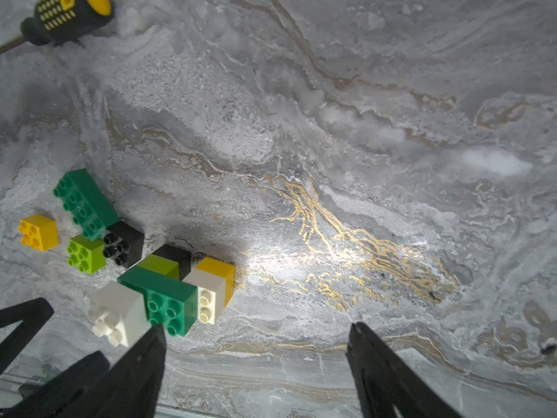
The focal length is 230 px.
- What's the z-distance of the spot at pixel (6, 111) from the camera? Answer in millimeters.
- 236mm.
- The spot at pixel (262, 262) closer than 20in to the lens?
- yes
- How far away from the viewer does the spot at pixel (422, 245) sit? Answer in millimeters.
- Roughly 171mm.
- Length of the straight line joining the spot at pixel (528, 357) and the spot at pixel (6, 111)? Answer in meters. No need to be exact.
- Around 0.52m.
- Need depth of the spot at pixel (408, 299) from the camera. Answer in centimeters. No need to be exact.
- Close to 19cm.
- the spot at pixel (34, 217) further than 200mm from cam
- yes
